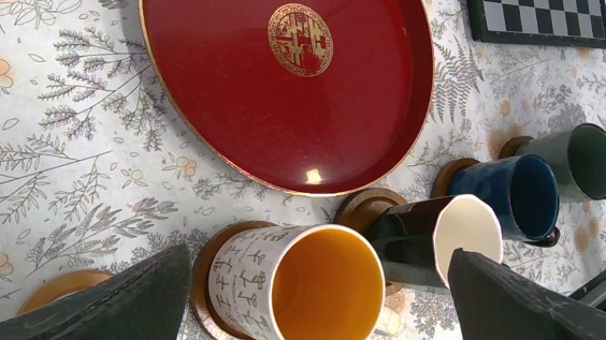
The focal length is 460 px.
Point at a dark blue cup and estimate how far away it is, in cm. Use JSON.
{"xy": [514, 182], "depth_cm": 50.8}
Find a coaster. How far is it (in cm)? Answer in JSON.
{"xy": [232, 339], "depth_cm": 37.7}
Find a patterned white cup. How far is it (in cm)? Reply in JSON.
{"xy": [296, 277], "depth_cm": 38.4}
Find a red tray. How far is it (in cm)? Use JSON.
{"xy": [286, 25], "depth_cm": 43.0}
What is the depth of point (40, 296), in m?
0.311
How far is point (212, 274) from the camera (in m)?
0.360
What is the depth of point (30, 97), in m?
0.321
